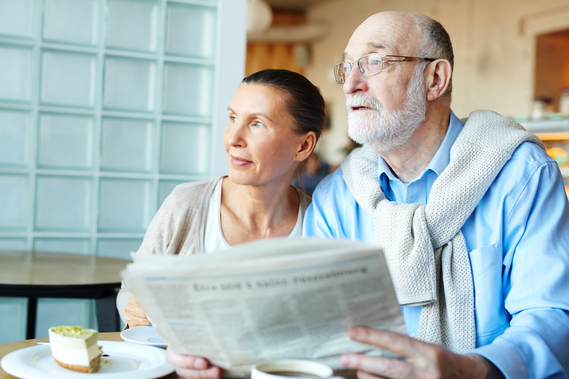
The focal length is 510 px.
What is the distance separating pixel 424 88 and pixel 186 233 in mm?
816

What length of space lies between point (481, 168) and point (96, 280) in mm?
1322

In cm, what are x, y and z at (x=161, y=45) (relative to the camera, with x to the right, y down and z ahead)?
(-64, -75, 262)

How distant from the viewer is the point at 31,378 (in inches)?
28.7

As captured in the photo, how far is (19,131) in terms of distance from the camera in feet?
7.88

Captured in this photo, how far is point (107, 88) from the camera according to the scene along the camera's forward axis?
100 inches

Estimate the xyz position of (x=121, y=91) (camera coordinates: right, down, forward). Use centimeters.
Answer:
(-83, -50, 258)

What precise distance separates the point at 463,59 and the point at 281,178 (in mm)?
5668

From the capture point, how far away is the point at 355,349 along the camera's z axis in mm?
737

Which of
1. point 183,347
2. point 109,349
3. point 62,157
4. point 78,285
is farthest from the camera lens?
point 62,157

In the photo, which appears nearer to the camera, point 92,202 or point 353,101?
point 353,101

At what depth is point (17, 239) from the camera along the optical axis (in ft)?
7.95

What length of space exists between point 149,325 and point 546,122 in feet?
12.7

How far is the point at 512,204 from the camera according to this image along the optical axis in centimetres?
114

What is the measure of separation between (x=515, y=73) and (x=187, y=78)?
4482 millimetres

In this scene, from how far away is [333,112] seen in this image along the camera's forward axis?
9.11 metres

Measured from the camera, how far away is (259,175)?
61.1 inches

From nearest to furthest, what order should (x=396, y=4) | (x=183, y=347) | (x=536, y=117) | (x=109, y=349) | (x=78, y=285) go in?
(x=183, y=347) → (x=109, y=349) → (x=78, y=285) → (x=536, y=117) → (x=396, y=4)

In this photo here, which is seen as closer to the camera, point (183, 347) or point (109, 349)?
point (183, 347)

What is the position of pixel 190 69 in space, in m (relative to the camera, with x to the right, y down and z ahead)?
(-0.51, -0.65, 2.71)

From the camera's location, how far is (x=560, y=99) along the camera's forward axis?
5.58m

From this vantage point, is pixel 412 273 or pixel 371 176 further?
pixel 371 176

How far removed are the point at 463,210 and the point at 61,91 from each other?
2.06 meters
